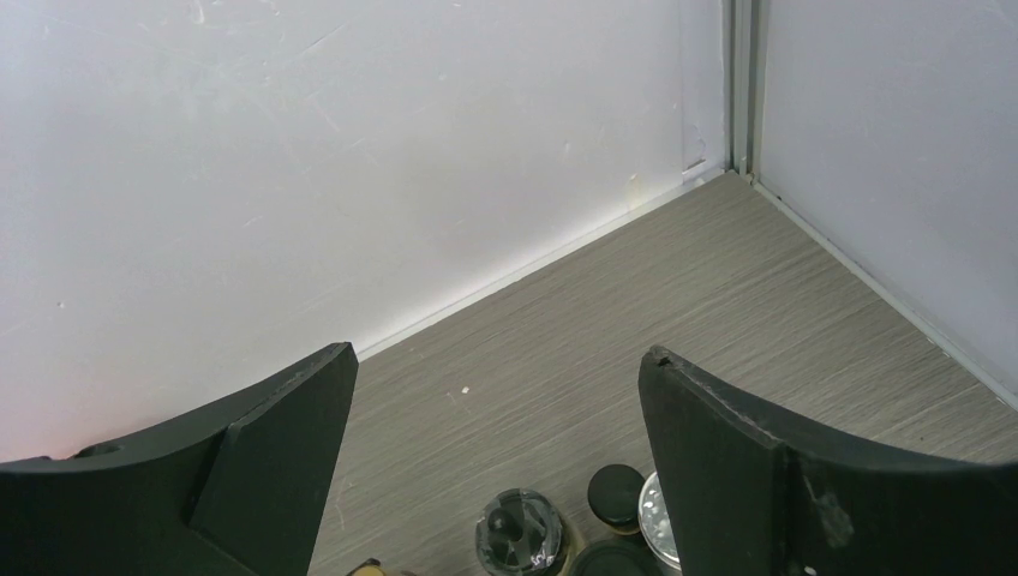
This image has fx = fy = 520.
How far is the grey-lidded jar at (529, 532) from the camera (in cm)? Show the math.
Real span ≈ 6.4 cm
Edge pixels: (475, 532), (567, 532)
Span in the image = 567 - 475 = 92 px
Depth = focal length × real span / span in the image = 520 × 6.4 / 92 = 36.2 cm
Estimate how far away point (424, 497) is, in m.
0.505
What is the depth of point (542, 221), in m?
0.611
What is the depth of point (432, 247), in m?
0.586
